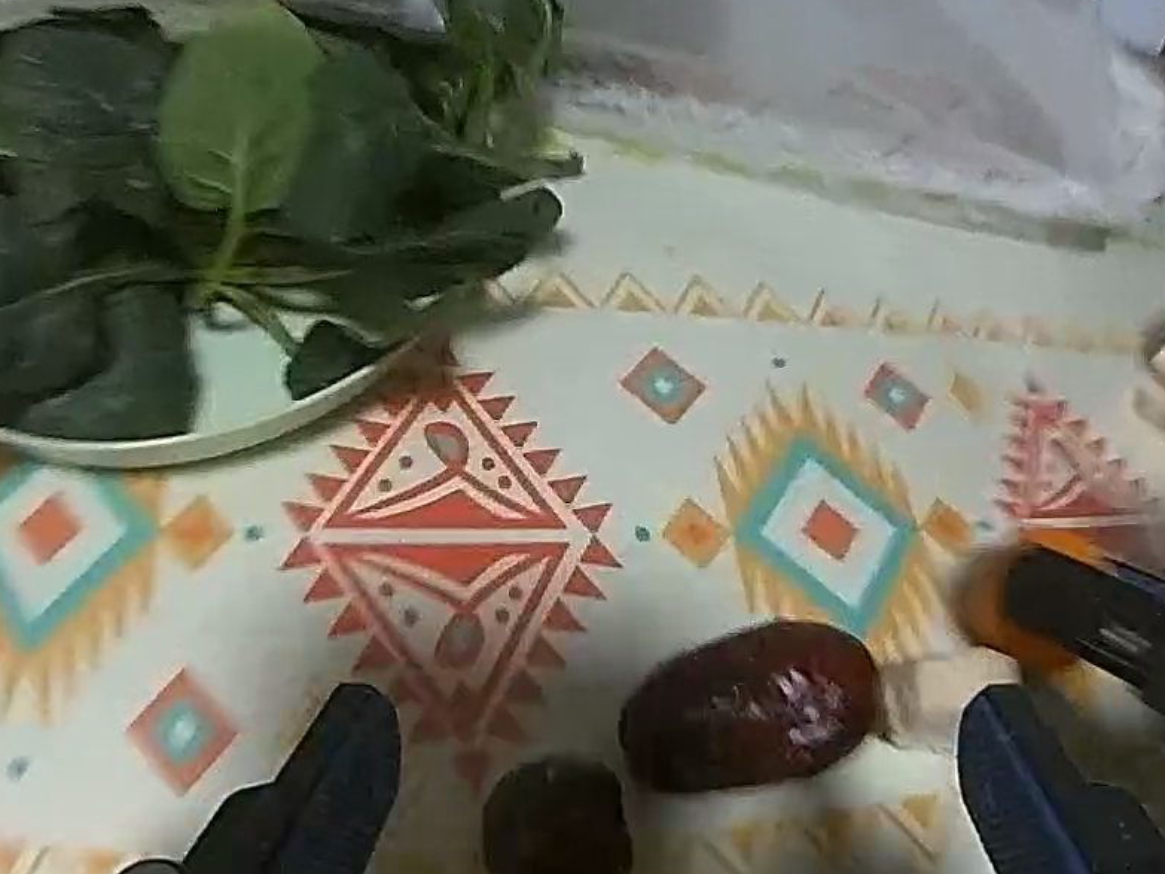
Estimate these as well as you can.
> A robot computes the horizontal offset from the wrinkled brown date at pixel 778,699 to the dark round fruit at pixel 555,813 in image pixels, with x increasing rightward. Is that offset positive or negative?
negative
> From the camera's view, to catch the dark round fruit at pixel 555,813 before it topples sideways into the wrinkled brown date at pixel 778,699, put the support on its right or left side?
right
